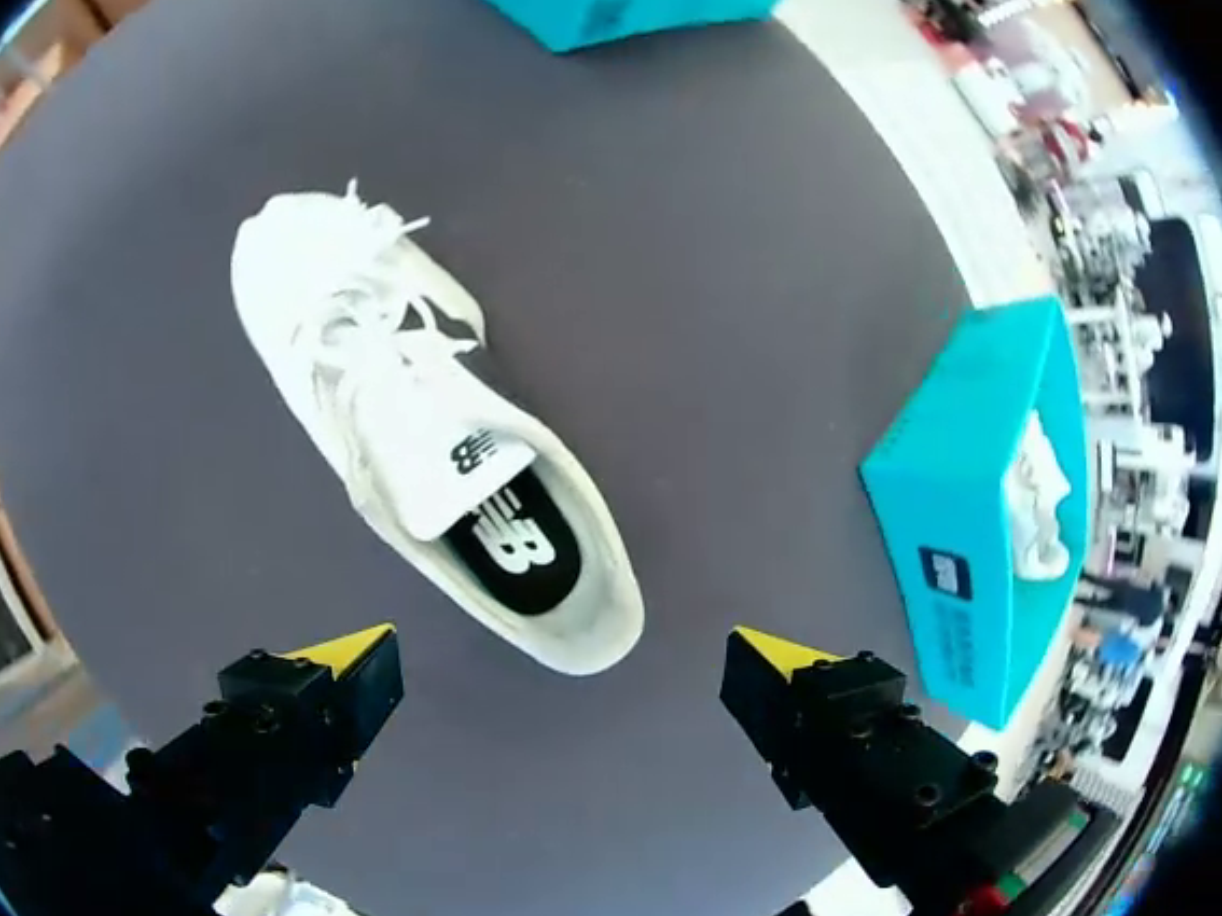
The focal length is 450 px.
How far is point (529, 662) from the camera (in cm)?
27.4
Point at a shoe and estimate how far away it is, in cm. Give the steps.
Pixel: (369, 339)
Endpoints: (347, 492), (498, 395)
Span in the image = sqrt((498 - 347)**2 + (492 - 395)**2) = 179 px
Physical span ~ 6.7 cm
Depth = focal length * physical span / span in the image = 450 * 6.7 / 179 = 16.8 cm
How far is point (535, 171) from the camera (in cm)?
25.0
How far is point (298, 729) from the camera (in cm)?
6.0
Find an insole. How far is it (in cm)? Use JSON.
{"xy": [518, 544], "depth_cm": 23.0}
